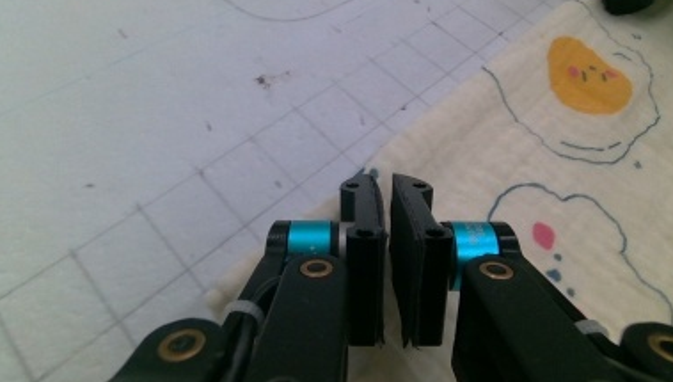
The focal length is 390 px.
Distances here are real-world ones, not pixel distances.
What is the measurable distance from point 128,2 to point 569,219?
0.18m

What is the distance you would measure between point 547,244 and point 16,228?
0.15 meters

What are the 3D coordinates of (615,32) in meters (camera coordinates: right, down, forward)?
(0.127, -0.072, 0.171)

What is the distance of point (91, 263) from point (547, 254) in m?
0.12

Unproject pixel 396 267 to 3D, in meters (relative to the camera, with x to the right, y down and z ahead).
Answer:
(0.014, 0.017, 0.088)

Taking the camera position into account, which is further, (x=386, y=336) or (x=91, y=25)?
(x=91, y=25)

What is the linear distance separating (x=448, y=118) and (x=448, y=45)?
6.2cm

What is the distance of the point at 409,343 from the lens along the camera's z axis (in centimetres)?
8.5

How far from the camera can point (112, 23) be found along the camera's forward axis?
15.0 cm

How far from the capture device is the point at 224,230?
113mm

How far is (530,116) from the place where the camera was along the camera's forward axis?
0.421 feet

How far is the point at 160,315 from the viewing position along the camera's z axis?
100 millimetres

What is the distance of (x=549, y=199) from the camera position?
11.3 cm

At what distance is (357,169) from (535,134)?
0.06 metres

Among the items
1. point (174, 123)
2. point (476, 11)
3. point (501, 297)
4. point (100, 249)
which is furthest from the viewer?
point (476, 11)

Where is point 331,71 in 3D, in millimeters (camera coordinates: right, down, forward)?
(-2, -46, 149)

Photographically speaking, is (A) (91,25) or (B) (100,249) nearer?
(B) (100,249)

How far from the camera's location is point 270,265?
0.08m

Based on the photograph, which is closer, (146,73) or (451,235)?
(451,235)

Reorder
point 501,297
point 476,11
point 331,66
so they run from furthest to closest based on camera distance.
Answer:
point 476,11, point 331,66, point 501,297

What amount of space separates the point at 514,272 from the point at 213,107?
10.9 centimetres

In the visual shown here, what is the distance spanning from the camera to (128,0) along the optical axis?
157 millimetres

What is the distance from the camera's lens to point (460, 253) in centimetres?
7.6
